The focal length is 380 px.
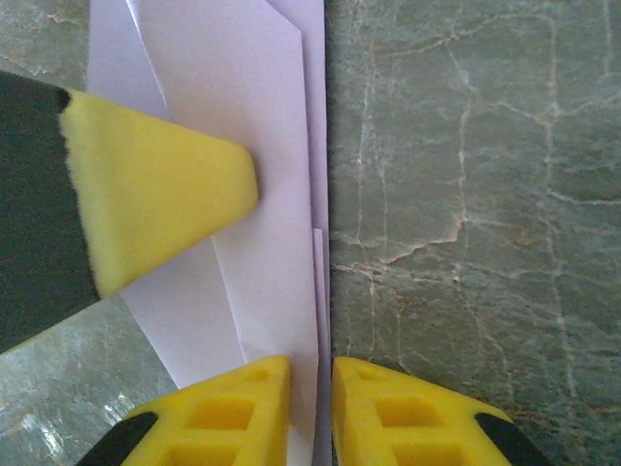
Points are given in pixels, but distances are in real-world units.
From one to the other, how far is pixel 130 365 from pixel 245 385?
0.294ft

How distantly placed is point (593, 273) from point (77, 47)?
0.580 feet

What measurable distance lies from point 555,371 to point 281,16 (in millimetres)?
94

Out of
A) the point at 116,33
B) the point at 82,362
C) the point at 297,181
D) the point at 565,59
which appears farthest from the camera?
the point at 82,362

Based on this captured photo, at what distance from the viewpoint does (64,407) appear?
0.173m

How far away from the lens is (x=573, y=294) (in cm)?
6.5

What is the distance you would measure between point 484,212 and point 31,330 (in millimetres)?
82

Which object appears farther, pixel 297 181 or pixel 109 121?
pixel 297 181

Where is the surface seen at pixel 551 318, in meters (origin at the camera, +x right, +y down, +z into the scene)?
(0.042, 0.016, 0.067)

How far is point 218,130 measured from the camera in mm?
104

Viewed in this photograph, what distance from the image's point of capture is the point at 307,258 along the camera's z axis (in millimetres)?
91

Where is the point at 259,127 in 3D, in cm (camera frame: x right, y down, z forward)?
(-1.4, -2.6, 9.5)

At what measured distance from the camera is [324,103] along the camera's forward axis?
8.7cm

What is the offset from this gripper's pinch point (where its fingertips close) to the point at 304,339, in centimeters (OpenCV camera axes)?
(-0.3, -0.8, 0.1)

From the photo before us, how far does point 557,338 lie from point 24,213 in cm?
9.2

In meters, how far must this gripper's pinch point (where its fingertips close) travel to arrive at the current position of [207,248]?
0.048

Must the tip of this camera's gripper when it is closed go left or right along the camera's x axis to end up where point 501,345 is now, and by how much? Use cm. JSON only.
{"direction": "right", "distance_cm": 3.5}

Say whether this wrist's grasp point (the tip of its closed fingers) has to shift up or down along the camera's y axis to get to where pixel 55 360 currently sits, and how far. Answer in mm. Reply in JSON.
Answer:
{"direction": "down", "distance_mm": 26}

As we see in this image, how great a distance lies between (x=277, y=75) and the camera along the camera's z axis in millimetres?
92

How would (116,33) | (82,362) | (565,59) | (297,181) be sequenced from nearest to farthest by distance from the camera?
(565,59)
(297,181)
(116,33)
(82,362)

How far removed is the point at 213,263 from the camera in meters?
0.111

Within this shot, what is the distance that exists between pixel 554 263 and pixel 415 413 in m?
0.037

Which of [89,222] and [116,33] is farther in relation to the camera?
[116,33]

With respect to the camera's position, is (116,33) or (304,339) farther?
(116,33)

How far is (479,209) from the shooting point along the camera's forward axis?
0.237 ft

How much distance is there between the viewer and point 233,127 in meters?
0.100

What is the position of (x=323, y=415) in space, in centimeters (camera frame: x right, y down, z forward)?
(0.2, 4.7, 9.5)
